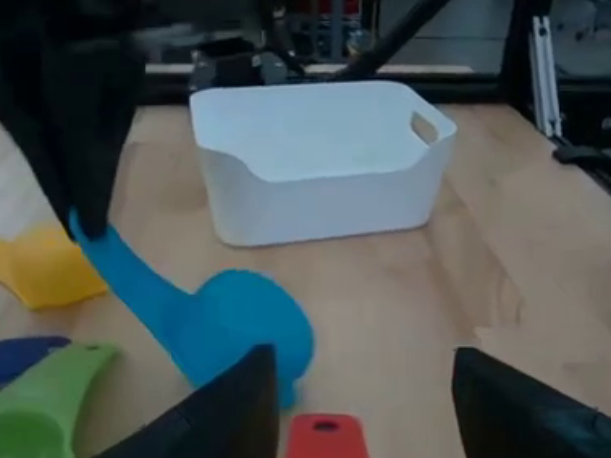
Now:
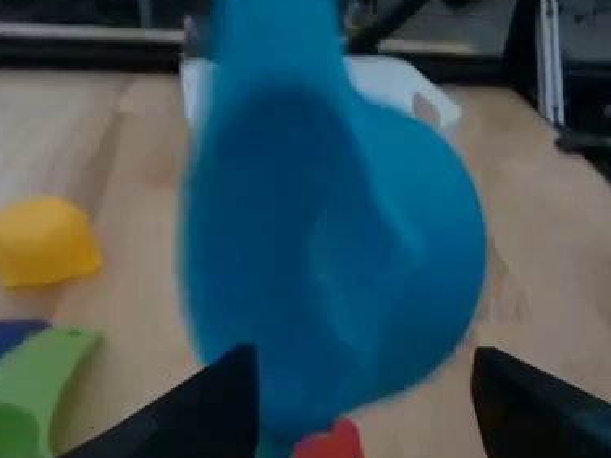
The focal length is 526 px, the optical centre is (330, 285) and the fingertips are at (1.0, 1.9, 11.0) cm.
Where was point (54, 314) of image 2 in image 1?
[73, 331]
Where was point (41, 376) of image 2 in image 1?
[62, 387]
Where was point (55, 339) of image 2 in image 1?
[74, 353]
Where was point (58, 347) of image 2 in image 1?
[77, 361]
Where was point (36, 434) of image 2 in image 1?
[60, 438]
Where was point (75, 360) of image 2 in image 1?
[93, 372]
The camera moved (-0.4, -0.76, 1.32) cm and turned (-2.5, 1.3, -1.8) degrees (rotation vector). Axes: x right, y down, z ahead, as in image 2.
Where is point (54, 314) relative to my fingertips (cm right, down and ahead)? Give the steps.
Match in image 1: (73, 331)
Lens distortion: small
Corrected for the turn = (73, 331) rotated by (2.5, -1.3, 1.8) degrees = (58, 300)
Parallax in y = 300 - 314 = -14 px
Pixels from centre = 300 - 285 = 15 px
Depth = (focal length * move down - pixels from centre * move ahead) / parallax = (526 * (-0.76) - 15 * 1.32) / (-14) = (-399.76 - 19.8) / (-14) = -419.56 / (-14) = 30.0 cm
Right of the camera: about -15.9 cm
Down from the camera: about 1.7 cm
Offset = (right, down, depth) - fingertips = (-15.9, 1.7, 30.0) - (1.0, 1.9, 11.0) = (-16.9, -0.2, 19.0) cm
Between the fingers? no
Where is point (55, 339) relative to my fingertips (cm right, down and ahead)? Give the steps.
Match in image 1: (74, 353)
Lens distortion: small
Corrected for the turn = (74, 353) rotated by (2.5, -1.3, 1.8) degrees = (59, 322)
Parallax in y = 322 - 339 = -17 px
Pixels from centre = 322 - 285 = 37 px
Depth = (focal length * move down - pixels from centre * move ahead) / parallax = (526 * (-0.76) - 37 * 1.32) / (-17) = (-399.76 - 48.84) / (-17) = -448.6 / (-17) = 26.4 cm
Right of the camera = (x - centre x) * depth / focal length = (55 - 330) * 26.4 / 526 = -13.8 cm
Down from the camera = (y - centre y) * depth / focal length = (339 - 285) * 26.4 / 526 = 2.7 cm
Offset = (right, down, depth) - fingertips = (-13.8, 2.7, 26.4) - (1.0, 1.9, 11.0) = (-14.8, 0.8, 15.4) cm
Between the fingers? no
